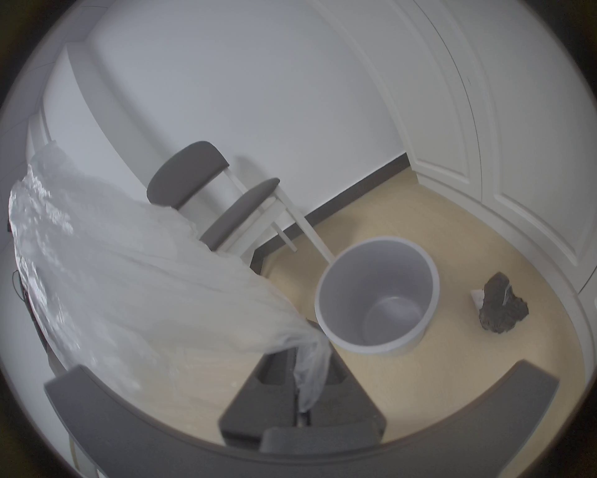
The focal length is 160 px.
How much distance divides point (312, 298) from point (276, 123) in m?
0.843

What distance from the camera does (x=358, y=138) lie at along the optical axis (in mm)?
737

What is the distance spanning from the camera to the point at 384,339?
359mm

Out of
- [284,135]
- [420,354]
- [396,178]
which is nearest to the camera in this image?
[420,354]

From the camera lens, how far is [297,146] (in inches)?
30.10

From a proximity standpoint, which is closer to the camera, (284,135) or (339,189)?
(284,135)

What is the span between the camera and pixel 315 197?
0.927 m

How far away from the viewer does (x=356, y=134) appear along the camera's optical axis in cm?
72.7

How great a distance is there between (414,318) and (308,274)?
482 millimetres

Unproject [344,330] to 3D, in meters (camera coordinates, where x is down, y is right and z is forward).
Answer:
(0.207, 0.107, 0.328)

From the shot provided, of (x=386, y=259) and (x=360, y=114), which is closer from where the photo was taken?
(x=386, y=259)

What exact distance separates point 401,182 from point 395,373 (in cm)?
86.8

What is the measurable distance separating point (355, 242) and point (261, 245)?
658mm

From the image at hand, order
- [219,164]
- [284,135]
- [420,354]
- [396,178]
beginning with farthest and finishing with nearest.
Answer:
1. [396,178]
2. [284,135]
3. [219,164]
4. [420,354]

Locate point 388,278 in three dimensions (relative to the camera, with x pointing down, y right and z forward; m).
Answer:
(0.103, 0.239, 0.383)

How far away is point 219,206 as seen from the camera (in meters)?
0.923

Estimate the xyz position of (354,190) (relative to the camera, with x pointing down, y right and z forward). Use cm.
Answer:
(-29.2, 33.1, 90.1)

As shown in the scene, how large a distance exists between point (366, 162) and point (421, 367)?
3.045ft

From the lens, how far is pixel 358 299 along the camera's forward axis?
16.10 inches

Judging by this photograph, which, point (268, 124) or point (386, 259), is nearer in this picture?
point (386, 259)

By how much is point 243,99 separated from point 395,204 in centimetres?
91.2

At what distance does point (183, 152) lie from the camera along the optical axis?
0.573m

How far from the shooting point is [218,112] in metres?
0.639
